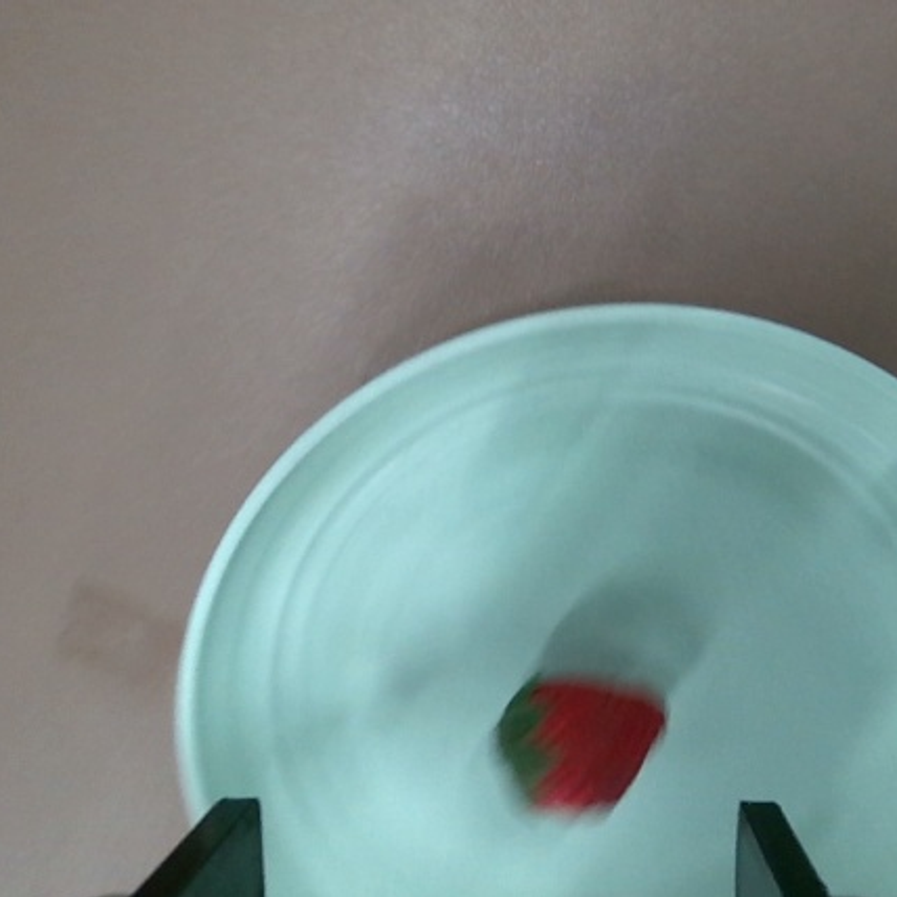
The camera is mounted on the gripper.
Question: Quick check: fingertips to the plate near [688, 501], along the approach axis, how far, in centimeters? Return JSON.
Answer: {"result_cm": 2.9}

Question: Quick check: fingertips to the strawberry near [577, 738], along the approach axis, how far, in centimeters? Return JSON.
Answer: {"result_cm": 1.1}

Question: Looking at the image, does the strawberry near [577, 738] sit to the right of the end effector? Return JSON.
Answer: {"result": true}

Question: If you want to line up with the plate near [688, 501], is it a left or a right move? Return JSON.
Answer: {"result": "right"}

